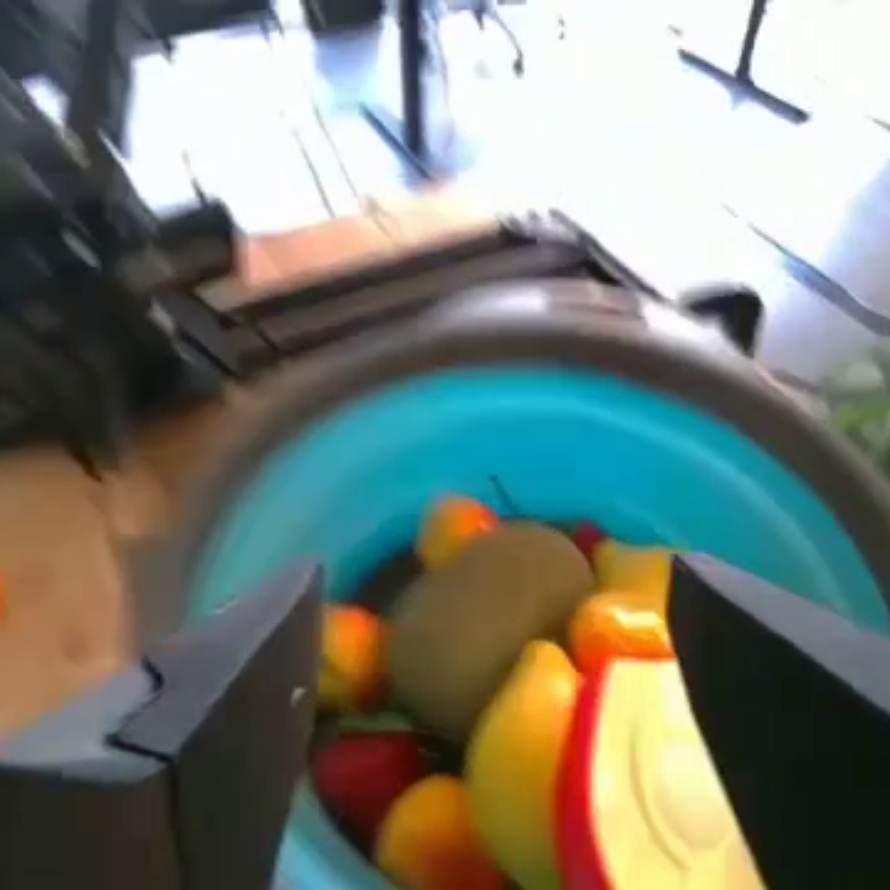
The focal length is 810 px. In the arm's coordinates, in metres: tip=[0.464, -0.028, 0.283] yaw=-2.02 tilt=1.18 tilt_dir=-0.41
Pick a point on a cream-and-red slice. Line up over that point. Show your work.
Cream-and-red slice: at (641, 767)
Going straight down, the gripper lands at: (513, 860)
Gap right in the picture ≈ 0.028 m
Gap up in the picture ≈ 0.013 m
Picture right, in the arm's axes = (cos(yaw), sin(yaw)) = (cos(-2.02), sin(-2.02)) = (-0.434, -0.901)
Picture up, in the arm's axes = (-sin(yaw), cos(yaw)) = (0.901, -0.434)
Move = gap right * picture right + gap up * picture up = 0.028 * (-0.434, -0.901) + 0.013 * (0.901, -0.434) = (0.000, -0.031) m
Target = tip + move = (0.464, -0.028) + (0.000, -0.031) = (0.464, -0.059) m
Distance to move = sqrt(0.000^2 + (-0.031)^2) = 0.031 m
Lined up before moving (within 0.02 m)? 0.031 >= 0.02, so no
